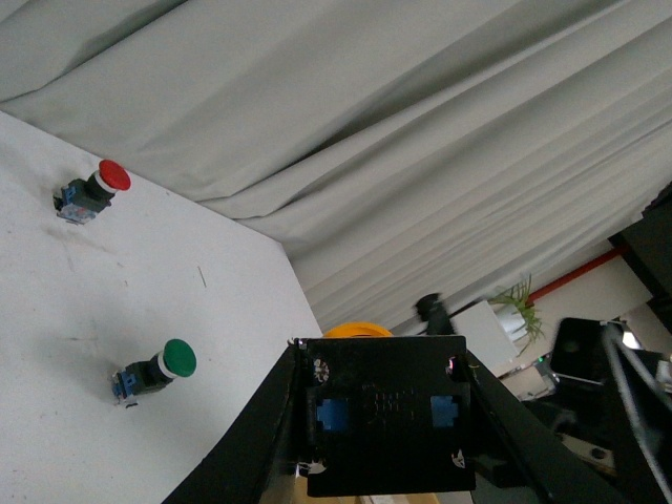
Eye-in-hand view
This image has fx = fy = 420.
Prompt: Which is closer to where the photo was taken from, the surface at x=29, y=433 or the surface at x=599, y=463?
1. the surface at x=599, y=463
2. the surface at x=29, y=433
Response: 1

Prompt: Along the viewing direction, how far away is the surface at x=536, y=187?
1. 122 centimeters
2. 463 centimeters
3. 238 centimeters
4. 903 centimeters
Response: 1

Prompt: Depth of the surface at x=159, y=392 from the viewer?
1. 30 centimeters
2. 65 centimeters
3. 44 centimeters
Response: 3

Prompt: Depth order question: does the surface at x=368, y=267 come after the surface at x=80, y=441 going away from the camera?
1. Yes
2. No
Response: 1

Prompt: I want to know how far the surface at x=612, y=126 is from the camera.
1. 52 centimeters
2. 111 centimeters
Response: 2

